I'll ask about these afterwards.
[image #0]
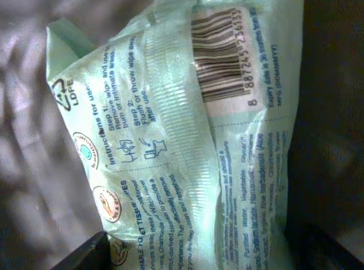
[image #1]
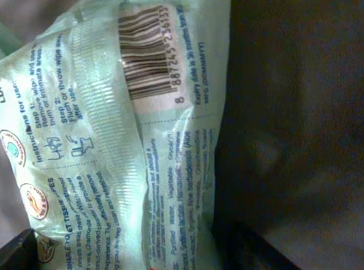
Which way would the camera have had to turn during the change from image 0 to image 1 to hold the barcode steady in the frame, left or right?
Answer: left
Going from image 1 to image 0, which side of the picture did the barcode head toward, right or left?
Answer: right
